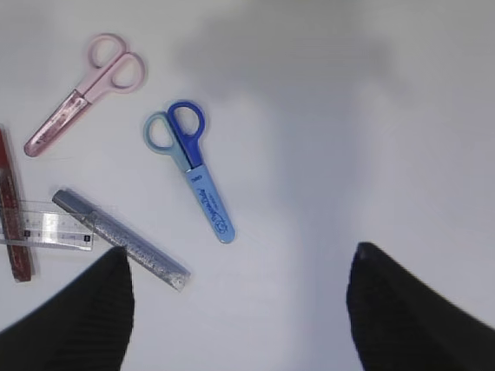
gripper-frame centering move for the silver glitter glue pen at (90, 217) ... left by 12 cm, down by 11 cm
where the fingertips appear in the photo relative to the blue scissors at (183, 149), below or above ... below
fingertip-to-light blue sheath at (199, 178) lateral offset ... left by 3 cm
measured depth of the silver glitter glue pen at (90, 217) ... 35 cm
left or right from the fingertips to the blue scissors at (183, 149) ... left
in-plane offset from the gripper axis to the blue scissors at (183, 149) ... left by 4 cm, down by 6 cm
